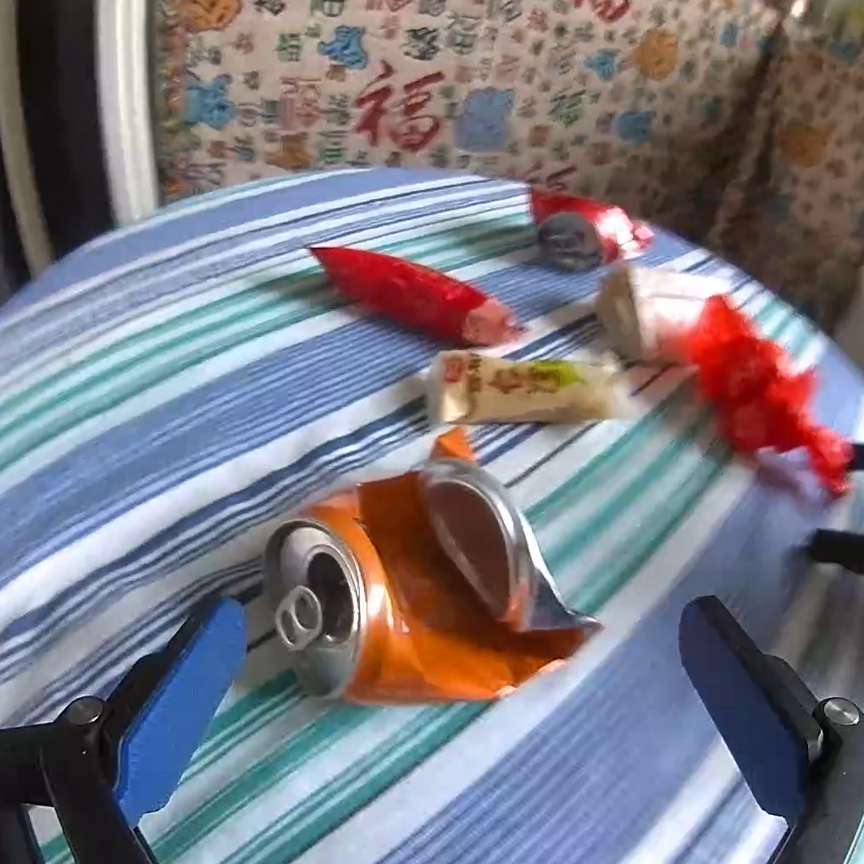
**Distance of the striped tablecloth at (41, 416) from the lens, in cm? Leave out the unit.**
18.7

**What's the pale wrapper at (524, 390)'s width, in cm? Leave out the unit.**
2.7

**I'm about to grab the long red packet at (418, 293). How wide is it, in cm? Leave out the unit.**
3.4

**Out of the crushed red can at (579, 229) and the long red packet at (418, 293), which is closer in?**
long red packet

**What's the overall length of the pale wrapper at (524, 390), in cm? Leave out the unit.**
8.9

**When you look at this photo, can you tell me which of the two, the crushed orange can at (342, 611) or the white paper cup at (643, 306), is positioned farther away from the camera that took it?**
white paper cup

